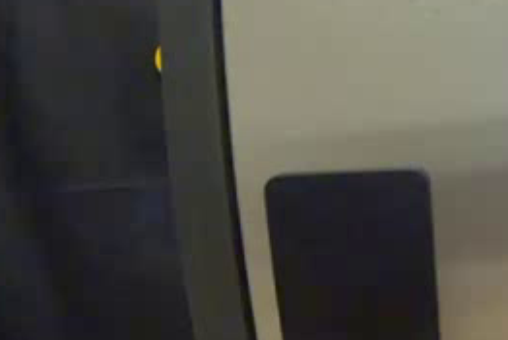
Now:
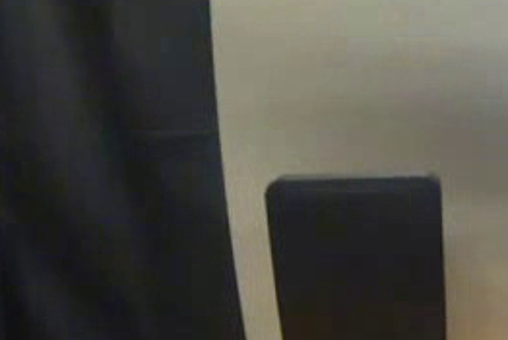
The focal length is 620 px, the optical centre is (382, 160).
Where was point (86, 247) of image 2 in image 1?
out of view
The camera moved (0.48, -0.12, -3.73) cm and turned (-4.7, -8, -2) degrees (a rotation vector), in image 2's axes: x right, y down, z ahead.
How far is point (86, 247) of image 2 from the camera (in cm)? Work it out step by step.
Match in image 1: out of view, so can't triangulate
Depth ≈ 83.4 cm
